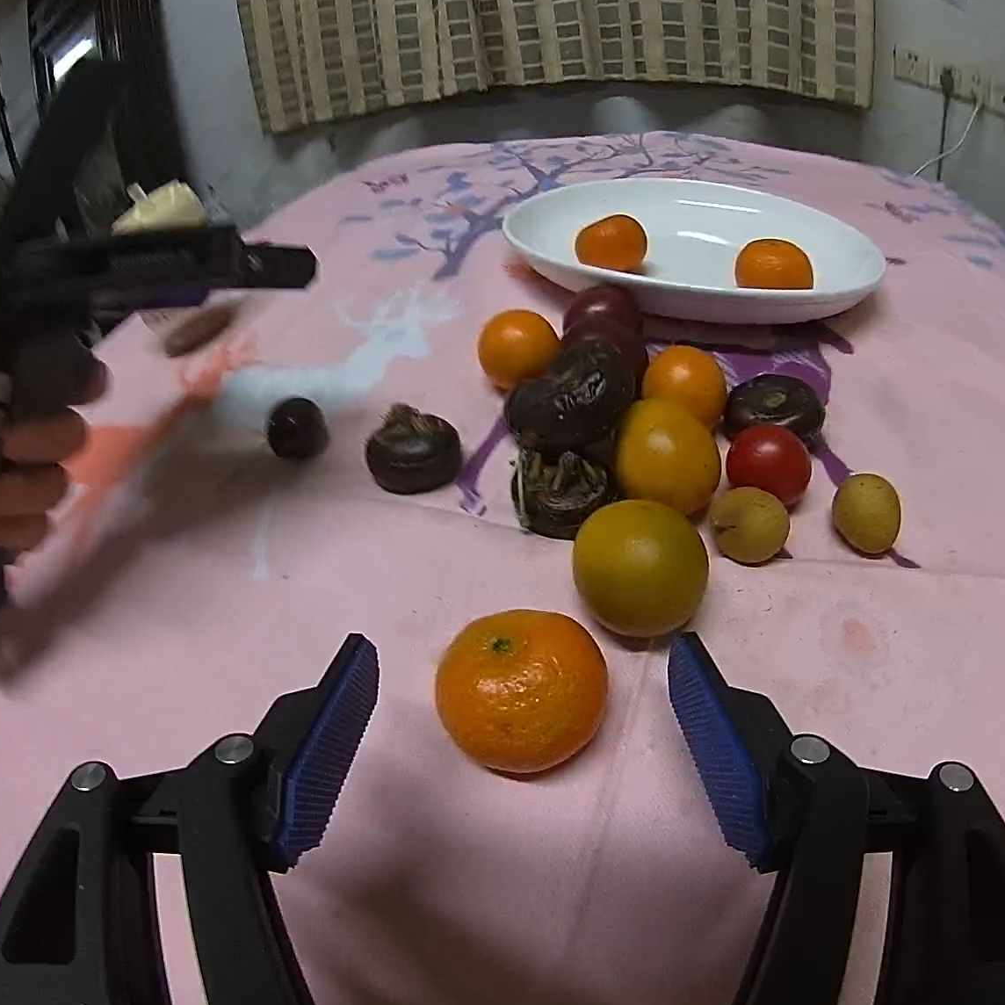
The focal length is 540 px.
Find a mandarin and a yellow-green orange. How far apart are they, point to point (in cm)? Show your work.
Mandarin: at (520, 690), depth ≈ 11.7 cm
Yellow-green orange: at (641, 567), depth ≈ 13.5 cm
Difference in the image plane ≈ 4.0 cm
Depth difference = 13.5 - 11.7 = 1.8 cm
Total distance = sqrt(difference in the image plane^2 + depth difference^2) = sqrt(4.0^2 + 1.8^2) = 4.4 cm
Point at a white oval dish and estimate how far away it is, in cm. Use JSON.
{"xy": [830, 258], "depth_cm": 30.9}
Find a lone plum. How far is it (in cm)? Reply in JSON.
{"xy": [296, 427], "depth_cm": 21.7}
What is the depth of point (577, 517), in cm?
17.5
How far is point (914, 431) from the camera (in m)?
0.199
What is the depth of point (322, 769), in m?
0.079
